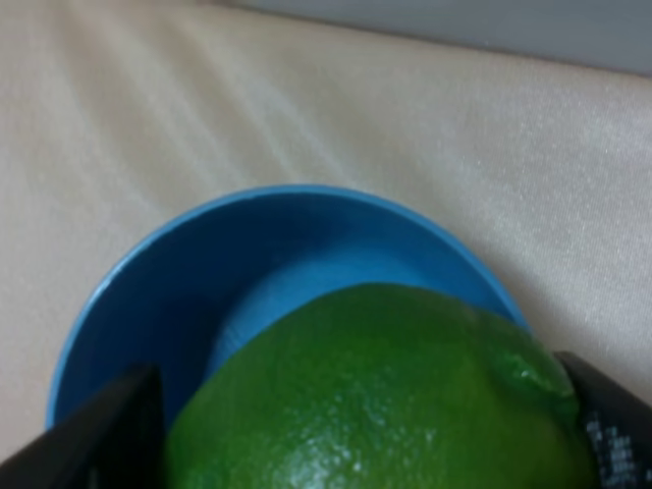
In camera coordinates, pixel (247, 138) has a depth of 20.2 cm.
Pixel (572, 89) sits 20.0 cm from the camera.
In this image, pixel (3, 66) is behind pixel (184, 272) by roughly 4.2 cm.
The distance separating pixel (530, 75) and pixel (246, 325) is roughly 12.0 cm.
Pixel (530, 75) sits 20.1 cm from the camera.
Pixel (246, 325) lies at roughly 18.9 cm from the camera.
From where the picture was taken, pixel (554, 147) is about 19.9 cm away.
